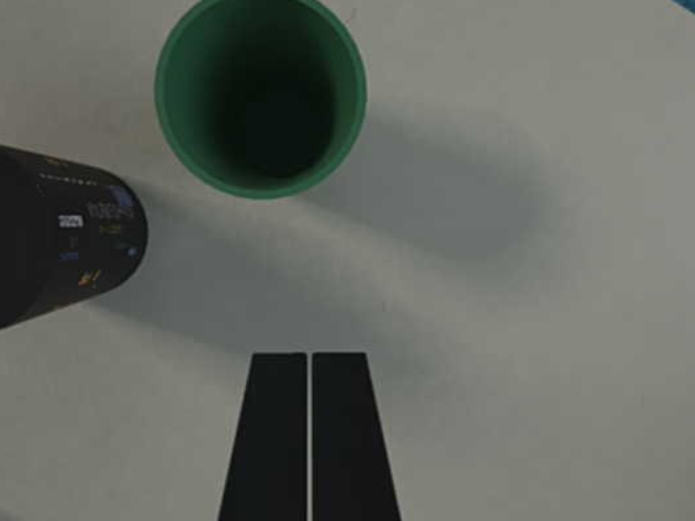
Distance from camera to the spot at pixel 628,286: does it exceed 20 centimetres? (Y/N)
Y
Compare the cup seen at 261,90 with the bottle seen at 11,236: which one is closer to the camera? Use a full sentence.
Weighing the cup seen at 261,90 against the bottle seen at 11,236 for camera distance, the nearer is the bottle.
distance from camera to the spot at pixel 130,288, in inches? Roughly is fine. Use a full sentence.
Looking through the camera, the spot at pixel 130,288 is about 12 inches away.
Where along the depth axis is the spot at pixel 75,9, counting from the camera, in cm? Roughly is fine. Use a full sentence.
The distance from the camera to the spot at pixel 75,9 is 28 centimetres.
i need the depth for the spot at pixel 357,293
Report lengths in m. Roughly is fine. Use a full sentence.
The spot at pixel 357,293 lies at roughly 0.30 metres from the camera.
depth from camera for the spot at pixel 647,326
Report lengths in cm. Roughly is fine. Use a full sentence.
The spot at pixel 647,326 is at a depth of 31 centimetres.
